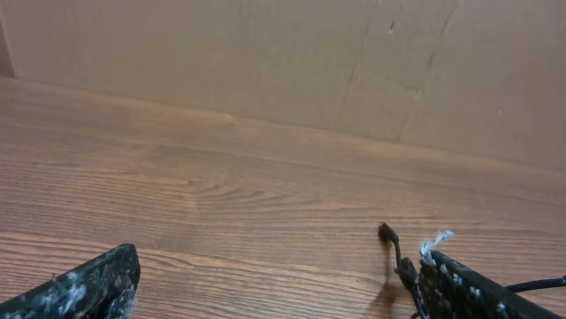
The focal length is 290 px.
Compare point (412, 66) with point (251, 247): which one is closer to the camera?
[A] point (251, 247)
[B] point (412, 66)
=> A
Order point (309, 79) and point (441, 232) by distance to the camera: which is closest?
[A] point (441, 232)
[B] point (309, 79)
=> A
depth of point (452, 19)
[A] 115.1 centimetres
[B] 52.6 centimetres
=> B
Along the viewing direction, how far away is point (492, 113)?
[A] 37.1 centimetres
[B] 103.2 centimetres
[C] 61.9 centimetres
=> C
Taking 20 centimetres as the threshold, is point (460, 278) beyond it from the camera?
[A] No
[B] Yes
=> A
